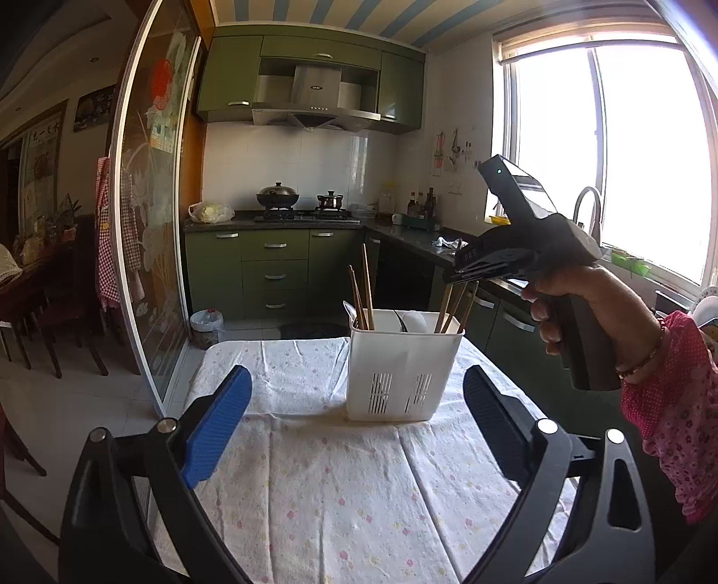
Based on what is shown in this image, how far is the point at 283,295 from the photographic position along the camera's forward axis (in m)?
1.97

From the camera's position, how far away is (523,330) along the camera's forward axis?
28.37 inches

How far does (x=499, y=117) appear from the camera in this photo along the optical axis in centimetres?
133.0

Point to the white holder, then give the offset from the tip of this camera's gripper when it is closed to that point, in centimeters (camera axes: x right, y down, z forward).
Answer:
[404,369], offset (6.0, 6.0, 20.9)

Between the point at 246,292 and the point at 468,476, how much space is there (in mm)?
1857

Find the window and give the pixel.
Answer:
(628, 148)

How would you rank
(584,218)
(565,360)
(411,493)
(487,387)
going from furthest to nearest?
(584,218)
(411,493)
(565,360)
(487,387)

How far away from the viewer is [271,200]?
6.051 feet

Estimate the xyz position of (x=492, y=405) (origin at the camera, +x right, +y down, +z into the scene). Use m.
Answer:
(0.050, 0.041, 0.088)

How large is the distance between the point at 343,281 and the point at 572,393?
5.653ft

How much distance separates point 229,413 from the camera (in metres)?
0.10

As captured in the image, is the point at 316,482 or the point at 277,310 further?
the point at 277,310

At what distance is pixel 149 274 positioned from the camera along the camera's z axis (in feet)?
3.55

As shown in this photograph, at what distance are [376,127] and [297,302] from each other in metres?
1.63

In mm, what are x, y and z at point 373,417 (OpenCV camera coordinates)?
(24, 179, 376)

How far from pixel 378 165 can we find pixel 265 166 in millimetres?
1031

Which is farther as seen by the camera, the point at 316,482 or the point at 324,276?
the point at 324,276

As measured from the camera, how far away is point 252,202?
213.1 cm

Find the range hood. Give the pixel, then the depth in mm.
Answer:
(309, 97), 1684 mm

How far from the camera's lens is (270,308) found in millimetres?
1980
